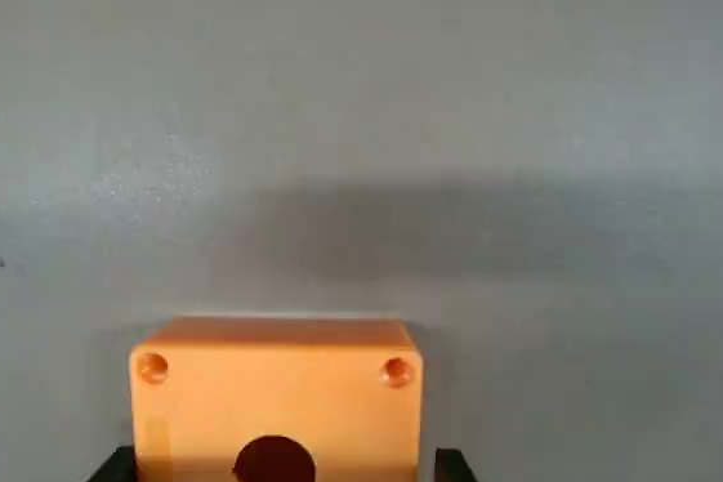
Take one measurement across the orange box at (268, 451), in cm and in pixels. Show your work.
Actual size ≈ 7.6 cm
Endpoints: (136, 450), (418, 454)
Apparent size = √((418 - 136)² + (454 - 450)²) = 282 px
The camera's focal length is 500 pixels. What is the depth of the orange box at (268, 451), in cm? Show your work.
Depth = focal length × actual size / apparent size = 500 × 7.6 / 282 = 13.5 cm
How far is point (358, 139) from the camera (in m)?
0.151
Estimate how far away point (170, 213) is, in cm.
15.5
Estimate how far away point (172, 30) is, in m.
0.146
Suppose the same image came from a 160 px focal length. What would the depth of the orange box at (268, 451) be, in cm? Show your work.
Depth = focal length × actual size / apparent size = 160 × 7.6 / 282 = 4.3 cm
